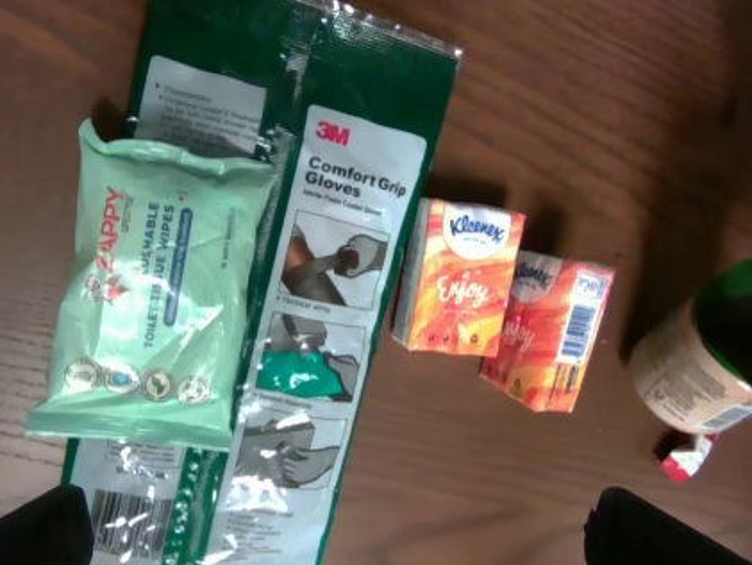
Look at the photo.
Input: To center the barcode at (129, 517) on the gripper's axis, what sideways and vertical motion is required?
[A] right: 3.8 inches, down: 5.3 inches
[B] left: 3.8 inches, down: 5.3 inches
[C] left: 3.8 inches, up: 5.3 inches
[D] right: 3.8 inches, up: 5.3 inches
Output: B
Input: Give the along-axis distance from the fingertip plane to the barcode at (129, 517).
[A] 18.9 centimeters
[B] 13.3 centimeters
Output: B
